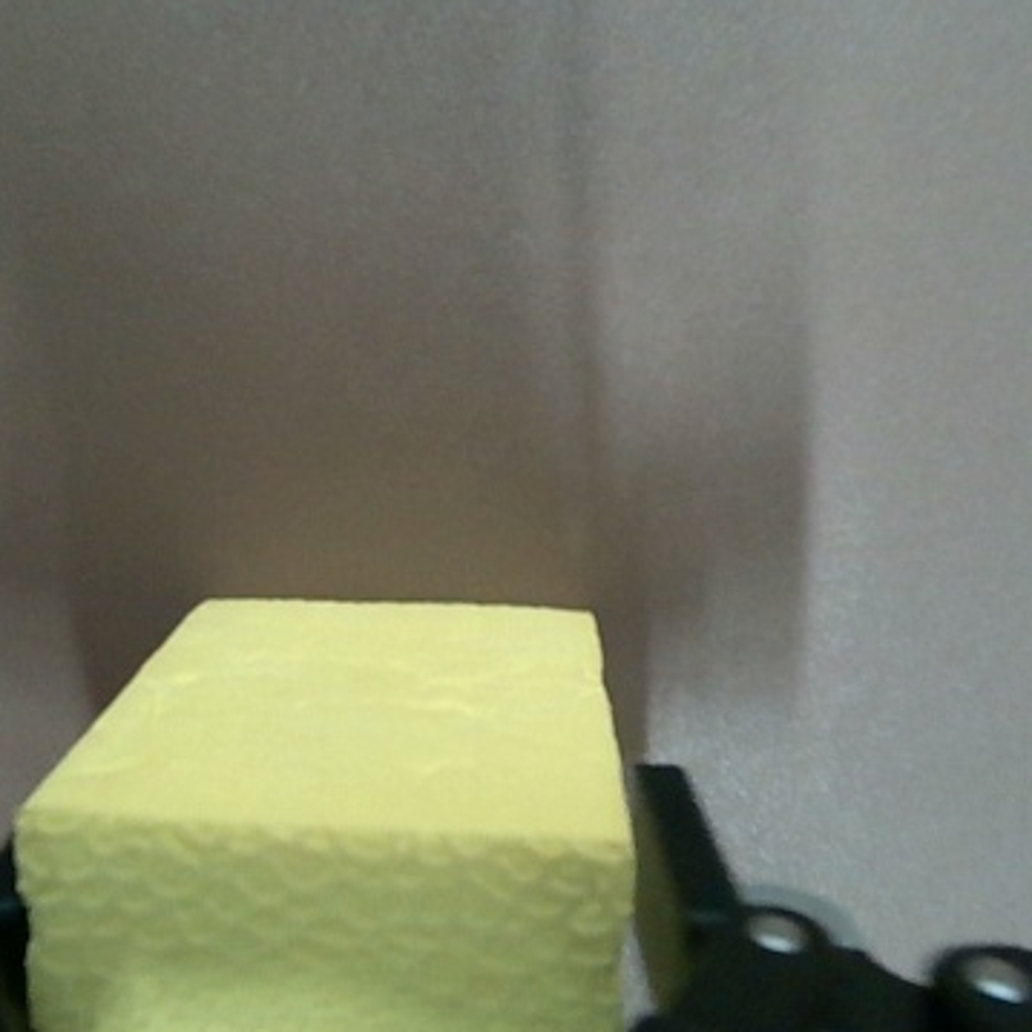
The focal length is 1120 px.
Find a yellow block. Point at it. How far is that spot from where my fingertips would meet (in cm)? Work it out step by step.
Where the fingertips would meet: pixel (379, 844), depth ≈ 16.4 cm
Yellow block: pixel (329, 863), depth ≈ 10.2 cm
Forward = object depth − fingertip depth = 10.2 − 16.4 = -6.2 cm
Right of the fingertips ≈ -0.1 cm
Down from the fingertips ≈ -2.2 cm
Straight-line distance = √(forward² + right² + down²) = √((-6.2)² + (-0.1)² + (-2.2)²) = 6.6 cm
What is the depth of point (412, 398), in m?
0.159
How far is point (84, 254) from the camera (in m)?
0.159
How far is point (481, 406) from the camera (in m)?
0.159
